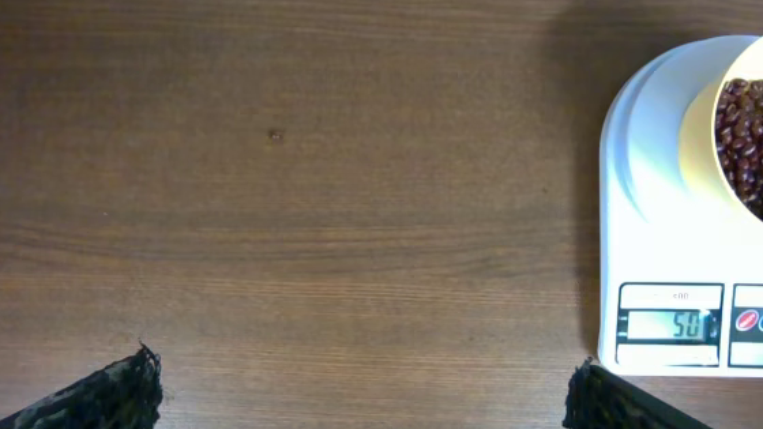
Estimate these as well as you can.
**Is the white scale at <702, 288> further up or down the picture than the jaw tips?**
up

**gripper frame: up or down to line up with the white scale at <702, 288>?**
down

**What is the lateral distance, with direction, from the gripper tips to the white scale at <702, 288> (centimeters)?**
right: 21.6 cm

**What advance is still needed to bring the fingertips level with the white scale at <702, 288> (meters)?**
~0.170 m

